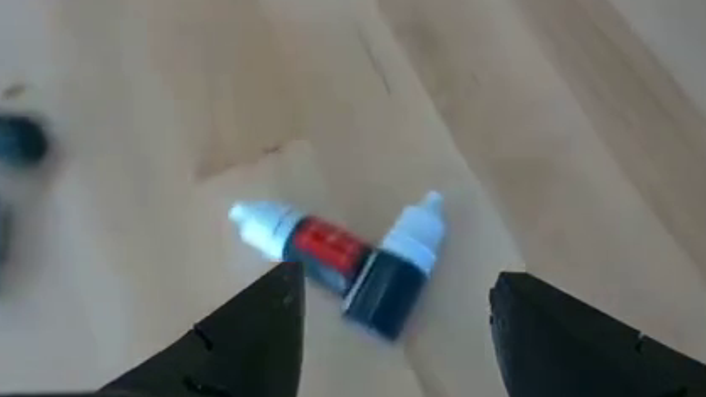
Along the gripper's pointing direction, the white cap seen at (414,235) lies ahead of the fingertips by fifty-six millimetres.
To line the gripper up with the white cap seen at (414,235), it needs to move eight millimetres right.
